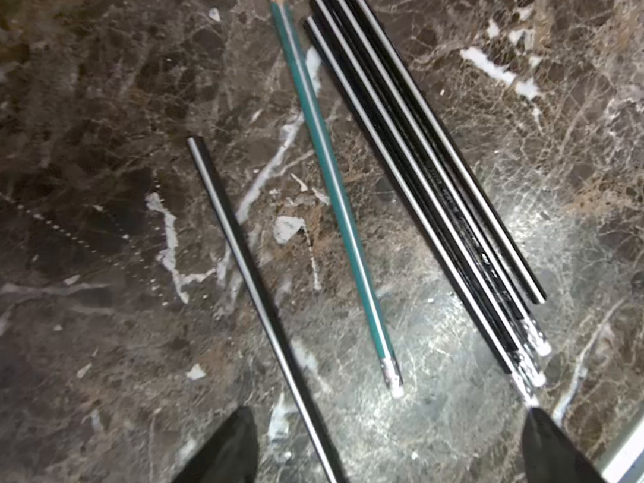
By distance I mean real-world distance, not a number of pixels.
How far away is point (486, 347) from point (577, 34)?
14.0cm

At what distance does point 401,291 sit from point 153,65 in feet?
0.460

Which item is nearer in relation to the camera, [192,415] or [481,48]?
[481,48]

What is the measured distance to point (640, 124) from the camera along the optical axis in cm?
15.9

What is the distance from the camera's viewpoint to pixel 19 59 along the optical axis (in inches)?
7.20

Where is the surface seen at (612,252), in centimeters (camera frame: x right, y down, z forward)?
(13.5, 0.6, 16.8)

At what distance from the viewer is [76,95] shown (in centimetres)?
18.3

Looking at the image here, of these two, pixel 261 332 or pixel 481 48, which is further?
pixel 261 332

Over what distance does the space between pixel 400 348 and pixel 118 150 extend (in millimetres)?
146

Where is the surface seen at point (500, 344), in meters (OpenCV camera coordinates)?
(0.081, 0.044, 0.174)

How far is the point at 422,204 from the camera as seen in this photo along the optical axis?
6.81 inches

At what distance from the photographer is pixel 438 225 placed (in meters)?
0.173

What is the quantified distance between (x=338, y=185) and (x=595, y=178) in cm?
11.8

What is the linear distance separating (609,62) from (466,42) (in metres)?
0.067

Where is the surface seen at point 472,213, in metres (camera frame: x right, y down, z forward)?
(0.067, -0.012, 0.169)

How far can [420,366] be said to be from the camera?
184 millimetres

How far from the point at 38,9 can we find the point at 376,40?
0.139 metres

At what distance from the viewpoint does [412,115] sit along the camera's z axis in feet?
0.544

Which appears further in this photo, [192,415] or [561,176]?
[192,415]

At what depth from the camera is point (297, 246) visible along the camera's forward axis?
0.182m

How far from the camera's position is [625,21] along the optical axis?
0.503 feet
